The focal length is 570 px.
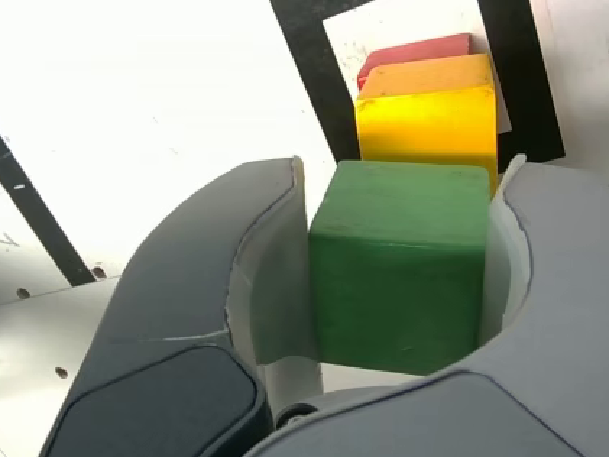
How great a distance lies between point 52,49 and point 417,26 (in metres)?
0.172

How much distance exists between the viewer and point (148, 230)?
313 millimetres

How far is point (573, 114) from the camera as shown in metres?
0.228

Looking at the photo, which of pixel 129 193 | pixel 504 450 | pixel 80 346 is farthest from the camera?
pixel 80 346

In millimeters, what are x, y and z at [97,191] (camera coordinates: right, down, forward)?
(-112, -20, 308)

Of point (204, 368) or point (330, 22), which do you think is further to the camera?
point (330, 22)

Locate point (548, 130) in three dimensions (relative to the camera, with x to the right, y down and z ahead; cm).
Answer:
(10.3, -4.1, 23.4)

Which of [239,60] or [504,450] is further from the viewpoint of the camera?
[239,60]

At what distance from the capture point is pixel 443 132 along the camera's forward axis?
15.9cm

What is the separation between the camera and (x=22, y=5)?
0.263m

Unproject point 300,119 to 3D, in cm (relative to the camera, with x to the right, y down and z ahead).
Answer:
(-0.2, -5.0, 25.8)

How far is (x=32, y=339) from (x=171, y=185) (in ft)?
0.572

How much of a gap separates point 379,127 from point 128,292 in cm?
10.0

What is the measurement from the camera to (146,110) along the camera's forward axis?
0.275m

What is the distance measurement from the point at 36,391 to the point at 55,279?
114 millimetres

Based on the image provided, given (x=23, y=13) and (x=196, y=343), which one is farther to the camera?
(x=23, y=13)

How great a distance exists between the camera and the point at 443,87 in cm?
16.0

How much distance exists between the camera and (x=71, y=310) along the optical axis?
1.183ft

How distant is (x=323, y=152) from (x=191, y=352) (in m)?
0.198

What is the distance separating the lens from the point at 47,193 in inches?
12.46

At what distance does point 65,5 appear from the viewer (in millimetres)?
258

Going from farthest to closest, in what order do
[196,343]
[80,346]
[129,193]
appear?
[80,346]
[129,193]
[196,343]

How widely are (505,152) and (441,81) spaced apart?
0.304ft
